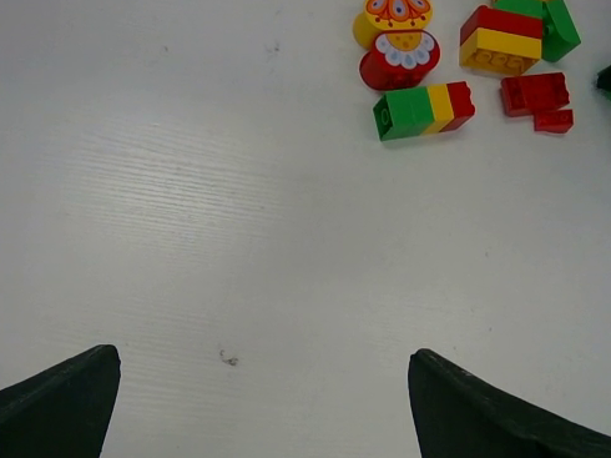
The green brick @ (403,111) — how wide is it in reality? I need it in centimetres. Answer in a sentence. From the image, the width of the green brick @ (403,111) is estimated at 4.6cm.
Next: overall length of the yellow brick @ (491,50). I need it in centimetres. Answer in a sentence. Lengthwise, the yellow brick @ (491,50) comes in at around 6.8cm.
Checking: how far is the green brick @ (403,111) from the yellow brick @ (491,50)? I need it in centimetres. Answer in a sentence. The Euclidean distance from the green brick @ (403,111) to the yellow brick @ (491,50) measures 10.7cm.
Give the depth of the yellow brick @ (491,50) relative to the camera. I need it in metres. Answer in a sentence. From where the picture was taken, the yellow brick @ (491,50) is about 0.426m away.
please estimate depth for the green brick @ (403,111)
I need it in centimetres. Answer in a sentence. From where the picture was taken, the green brick @ (403,111) is about 40.6cm away.
